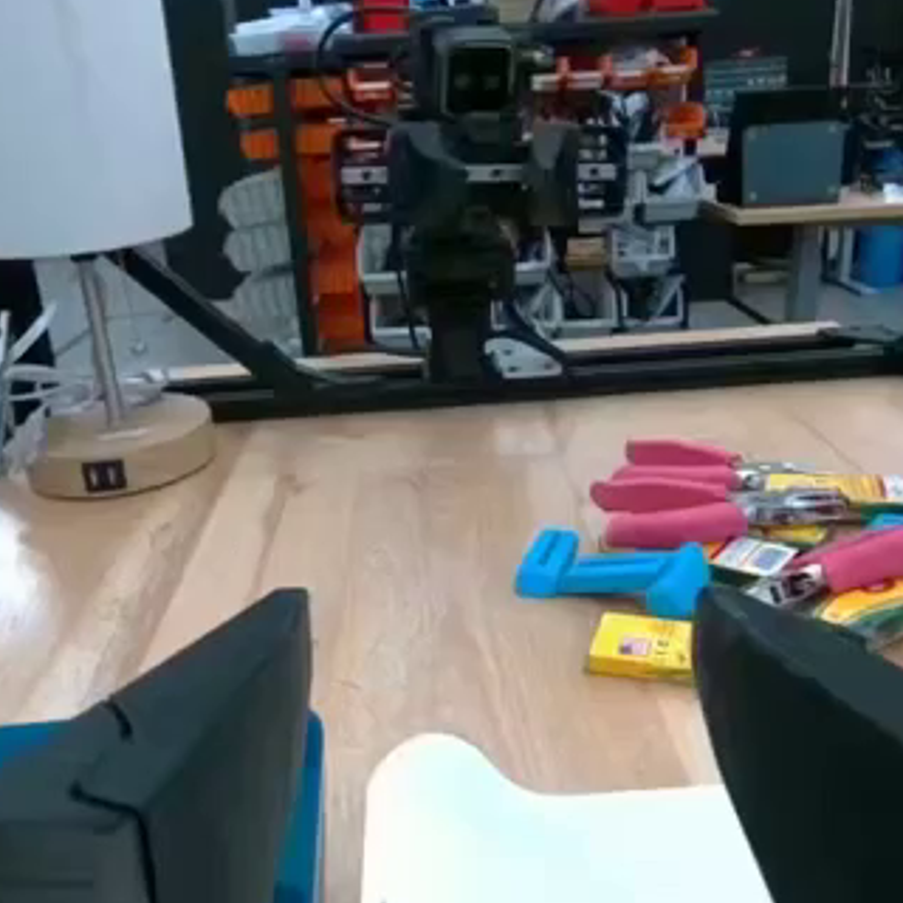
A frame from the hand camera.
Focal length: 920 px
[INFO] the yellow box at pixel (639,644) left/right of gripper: Right
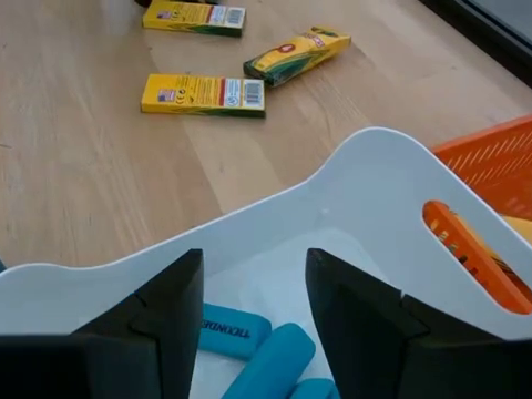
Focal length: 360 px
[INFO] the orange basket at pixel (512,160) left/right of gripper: Right
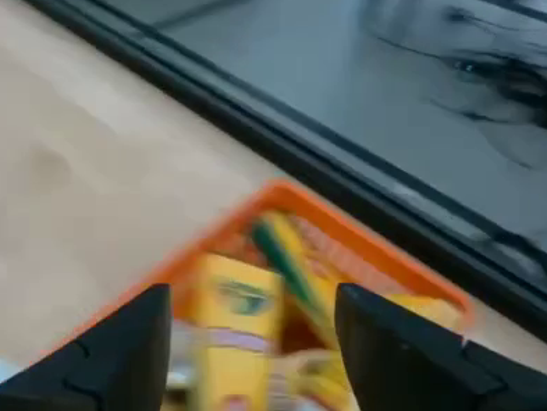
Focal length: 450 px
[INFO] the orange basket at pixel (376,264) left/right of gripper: Right
